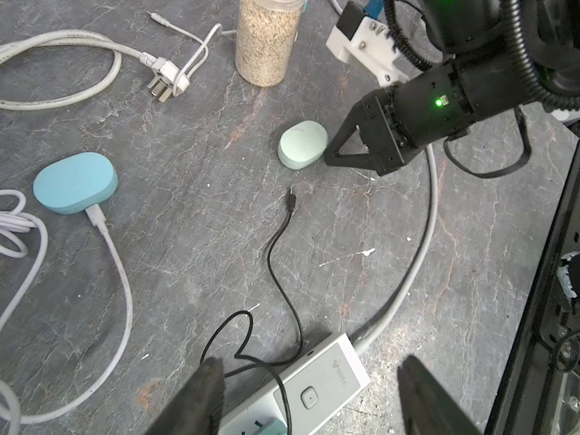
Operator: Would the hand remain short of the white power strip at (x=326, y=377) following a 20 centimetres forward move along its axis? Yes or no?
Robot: no
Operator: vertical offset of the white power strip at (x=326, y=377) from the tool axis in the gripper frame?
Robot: 16.0 centimetres down
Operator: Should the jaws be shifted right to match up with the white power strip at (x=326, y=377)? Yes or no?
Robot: yes
